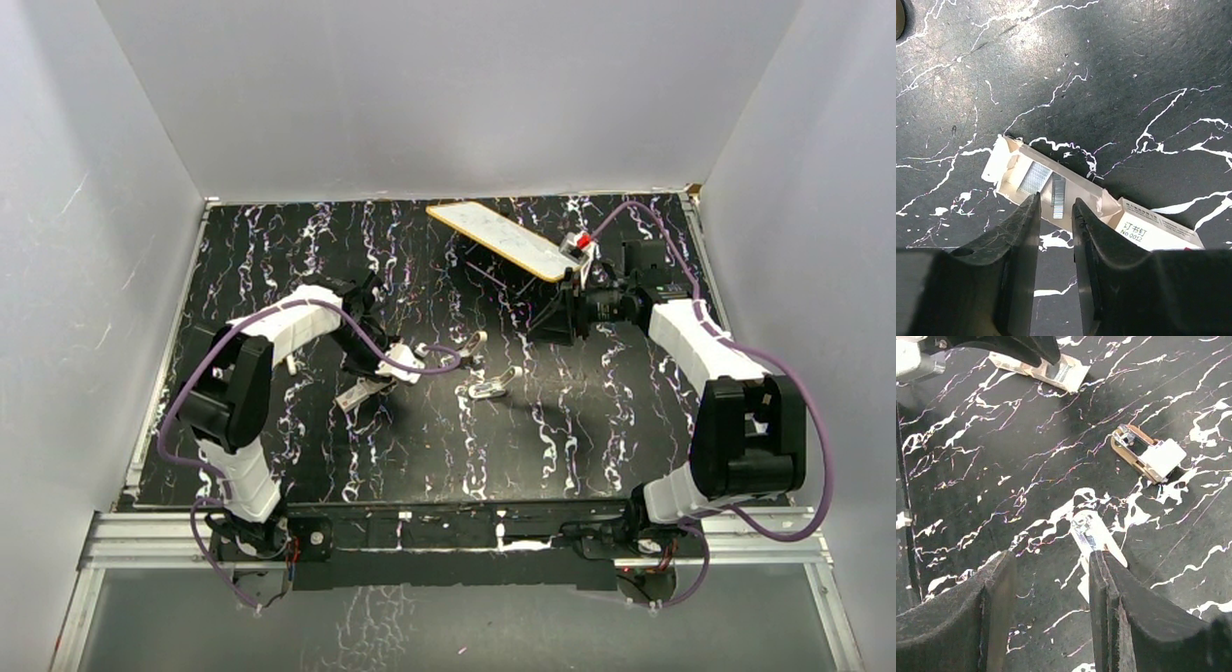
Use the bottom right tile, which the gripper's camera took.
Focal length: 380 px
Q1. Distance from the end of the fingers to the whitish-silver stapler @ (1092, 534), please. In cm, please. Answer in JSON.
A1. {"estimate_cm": 16.4}

